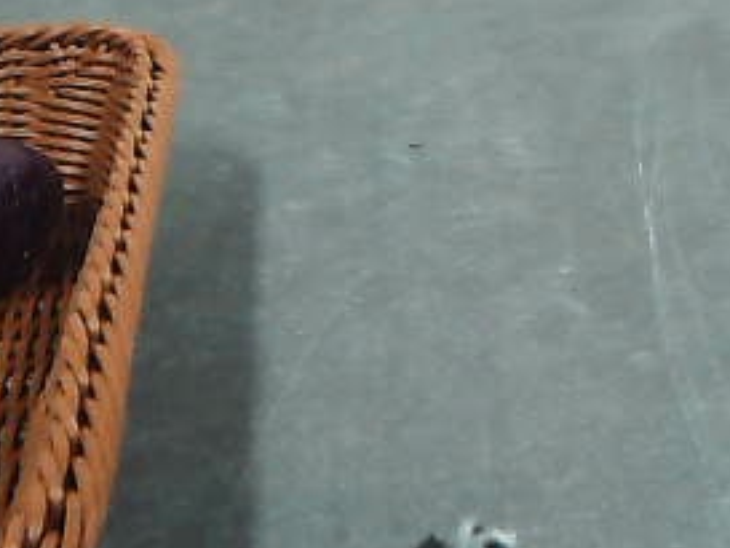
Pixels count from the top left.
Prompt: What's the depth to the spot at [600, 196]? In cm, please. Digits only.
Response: 45.7

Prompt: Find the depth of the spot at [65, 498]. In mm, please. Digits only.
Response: 225

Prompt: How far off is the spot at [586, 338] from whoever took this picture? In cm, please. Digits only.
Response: 37.6

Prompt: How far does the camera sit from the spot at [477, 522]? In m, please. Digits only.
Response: 0.306

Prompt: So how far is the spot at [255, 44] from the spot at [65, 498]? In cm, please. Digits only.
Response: 41.0

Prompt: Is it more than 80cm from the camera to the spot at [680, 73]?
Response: no

